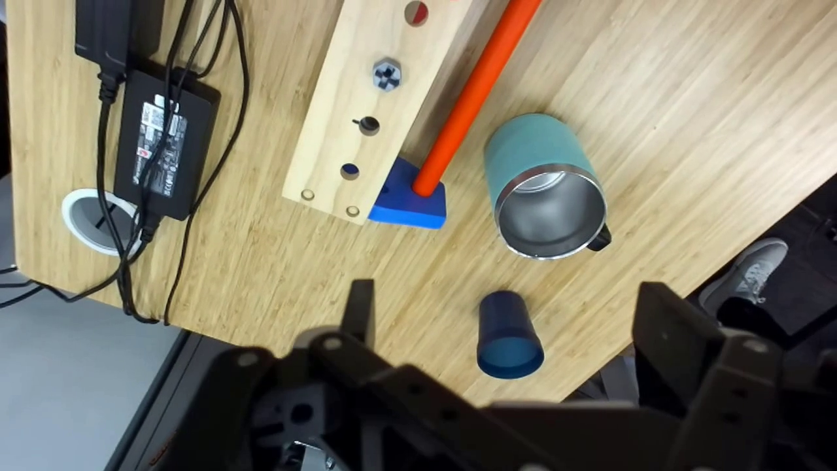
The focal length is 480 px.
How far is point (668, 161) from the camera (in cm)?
47.4
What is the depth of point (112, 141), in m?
0.479
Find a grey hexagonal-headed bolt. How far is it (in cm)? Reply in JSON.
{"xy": [388, 67], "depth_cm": 30.5}
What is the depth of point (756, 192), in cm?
49.4
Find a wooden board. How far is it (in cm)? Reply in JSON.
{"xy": [373, 36], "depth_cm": 29.7}
